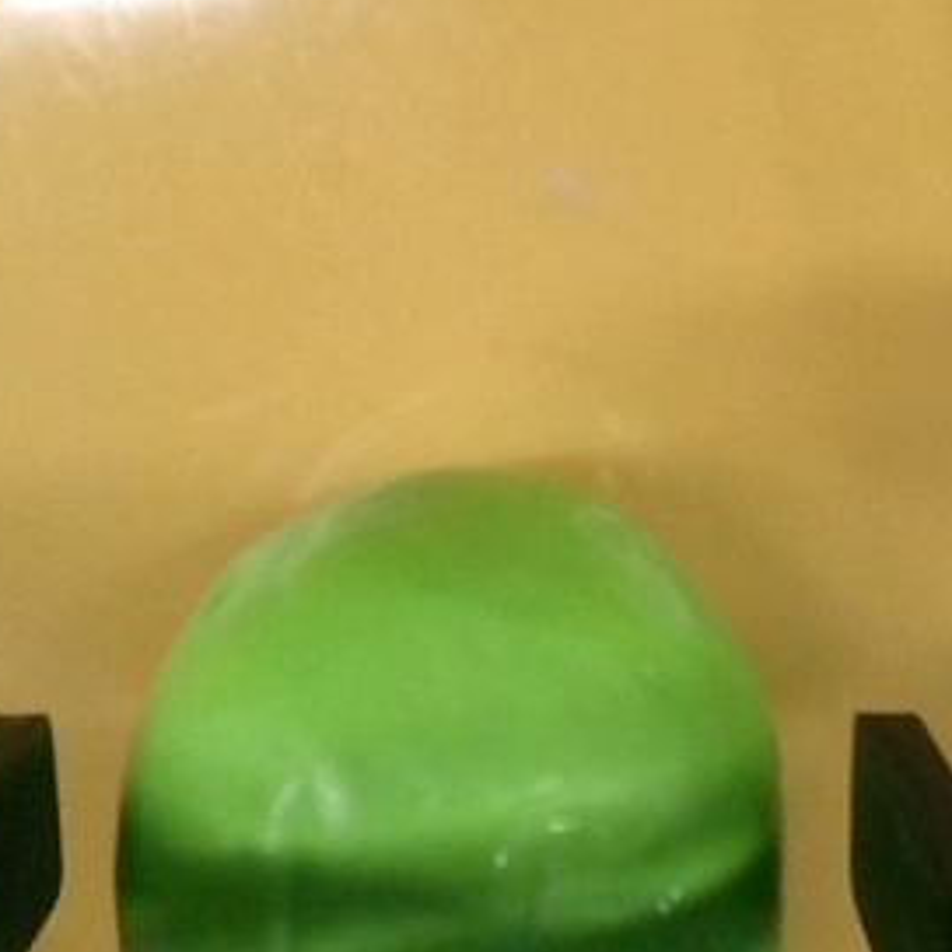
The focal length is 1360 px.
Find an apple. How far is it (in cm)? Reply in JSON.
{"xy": [449, 789], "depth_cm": 12.8}
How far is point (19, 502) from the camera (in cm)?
19.0
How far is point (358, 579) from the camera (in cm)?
13.9
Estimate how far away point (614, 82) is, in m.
0.182
